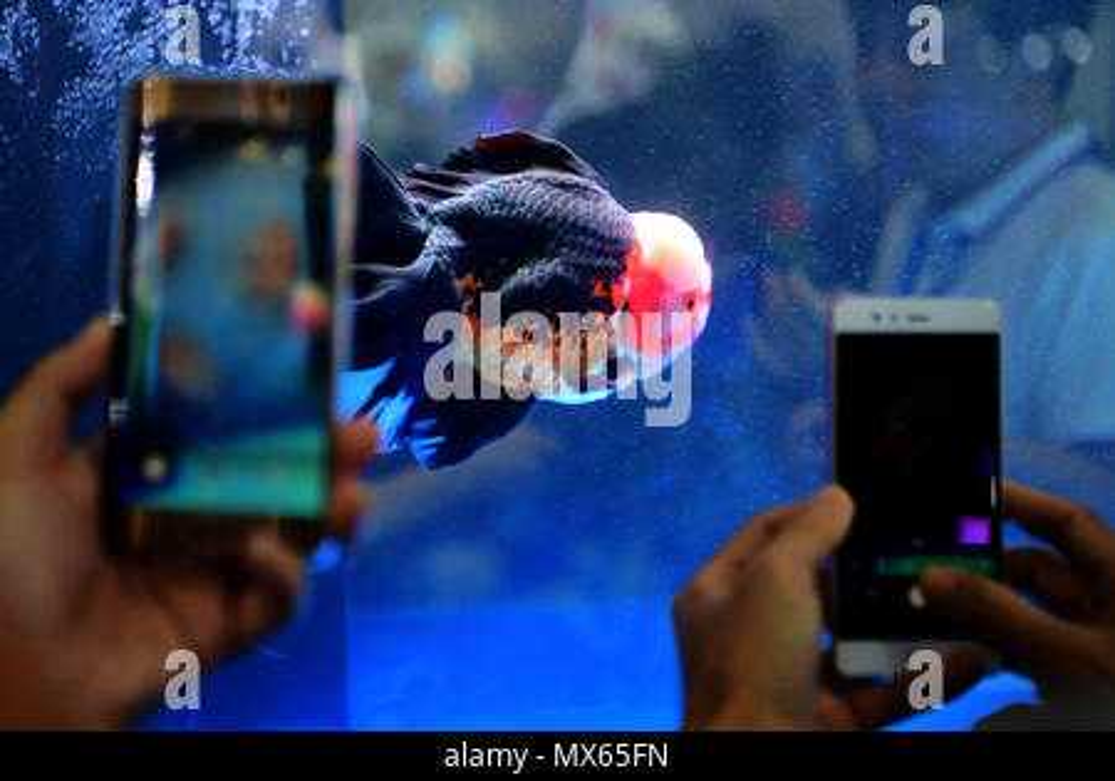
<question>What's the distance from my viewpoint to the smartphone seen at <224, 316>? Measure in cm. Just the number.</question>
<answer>37.8</answer>
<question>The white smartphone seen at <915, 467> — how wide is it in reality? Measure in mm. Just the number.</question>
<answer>62</answer>
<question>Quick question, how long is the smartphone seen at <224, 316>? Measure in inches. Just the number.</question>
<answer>5.6</answer>
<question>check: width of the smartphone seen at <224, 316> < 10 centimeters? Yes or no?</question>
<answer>yes</answer>
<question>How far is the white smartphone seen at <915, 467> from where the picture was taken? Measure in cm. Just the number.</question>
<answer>47.1</answer>
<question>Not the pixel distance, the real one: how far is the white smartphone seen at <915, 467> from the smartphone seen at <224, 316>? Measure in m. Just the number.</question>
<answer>0.258</answer>
